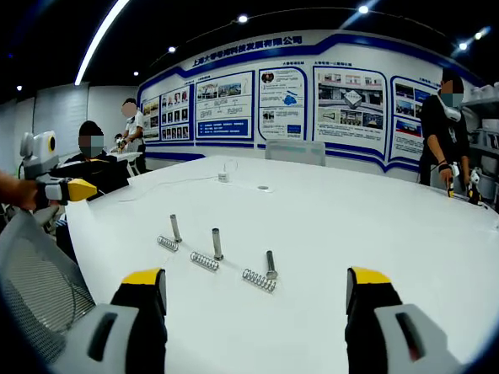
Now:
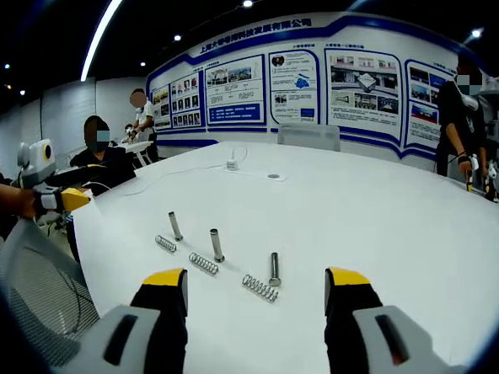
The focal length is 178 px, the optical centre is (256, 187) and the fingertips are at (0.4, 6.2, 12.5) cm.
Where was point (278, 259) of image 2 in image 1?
[273, 256]
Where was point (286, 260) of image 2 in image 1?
[280, 257]
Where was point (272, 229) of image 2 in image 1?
[265, 233]
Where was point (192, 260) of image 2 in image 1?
[193, 259]
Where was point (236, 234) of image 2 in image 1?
[232, 236]
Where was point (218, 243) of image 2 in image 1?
[219, 242]
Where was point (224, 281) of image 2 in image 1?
[224, 277]
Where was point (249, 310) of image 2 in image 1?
[250, 300]
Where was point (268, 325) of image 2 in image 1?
[269, 313]
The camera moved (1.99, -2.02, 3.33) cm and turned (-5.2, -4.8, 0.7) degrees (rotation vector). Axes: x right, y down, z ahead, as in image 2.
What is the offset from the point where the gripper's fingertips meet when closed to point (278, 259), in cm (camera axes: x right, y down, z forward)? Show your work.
Same point in image 1: (273, 256)
Lens distortion: small
With the camera's turn undone = (273, 256) rotated by (5.2, 4.8, -0.7) degrees = (288, 238)
Shift in y = 238 - 259 = -21 px
Pixels from centre = 238 - 187 = 51 px
Depth = (focal length * move down - pixels from centre * move ahead) / shift = (178 * (-2.02) - 51 * 3.33) / (-21) = (-359.56 - 169.83) / (-21) = -529.39 / (-21) = 25.2 cm
Right of the camera ~ 3.3 cm
Down from the camera ~ 10.9 cm
From the fingertips = (right, down, depth) - fingertips = (3.3, 10.9, 25.2) - (0.4, 6.2, 12.5) = (2.9, 4.7, 12.7) cm
Is that point where the fingertips would close? no
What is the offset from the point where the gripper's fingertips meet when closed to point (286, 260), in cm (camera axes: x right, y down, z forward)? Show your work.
Same point in image 1: (280, 257)
Lens distortion: small
With the camera's turn undone = (280, 257) rotated by (5.2, 4.8, -0.7) degrees = (295, 239)
Shift in y = 239 - 260 = -21 px
Pixels from centre = 239 - 187 = 52 px
Depth = (focal length * move down - pixels from centre * move ahead) / shift = (178 * (-2.02) - 52 * 3.33) / (-21) = (-359.56 - 173.16) / (-21) = -532.72 / (-21) = 25.4 cm
Right of the camera ~ 4.5 cm
Down from the camera ~ 11.2 cm
From the fingertips = (right, down, depth) - fingertips = (4.5, 11.2, 25.4) - (0.4, 6.2, 12.5) = (4.1, 5.0, 12.9) cm
Is that point where the fingertips would close? no
